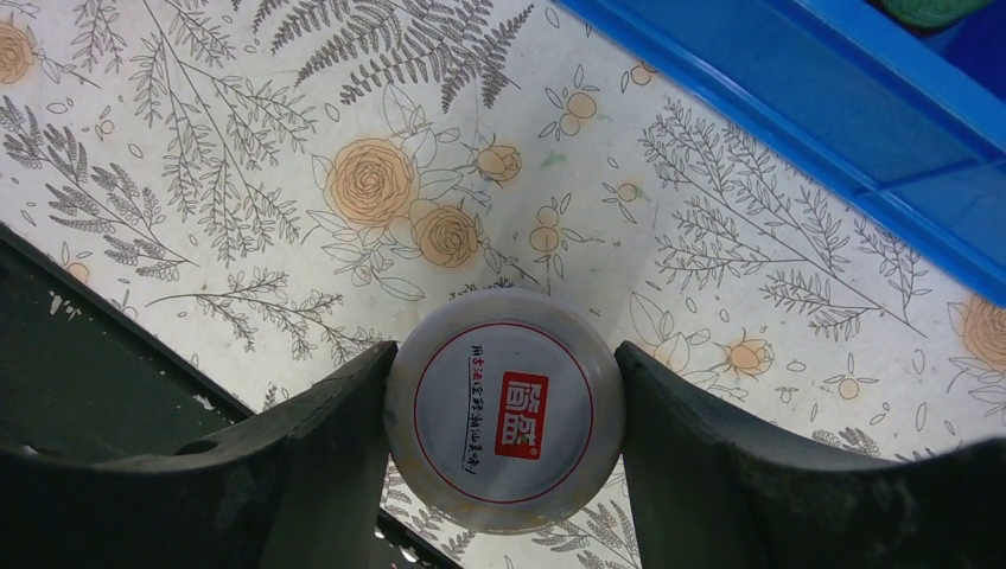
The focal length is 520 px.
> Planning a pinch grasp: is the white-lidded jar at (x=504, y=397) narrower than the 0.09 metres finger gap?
Yes
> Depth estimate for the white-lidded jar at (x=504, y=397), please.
Approx. 12.5 centimetres
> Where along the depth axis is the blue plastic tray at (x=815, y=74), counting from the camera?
Approx. 16.8 centimetres
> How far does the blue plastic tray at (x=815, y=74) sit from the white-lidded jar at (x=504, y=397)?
Approx. 14.8 centimetres
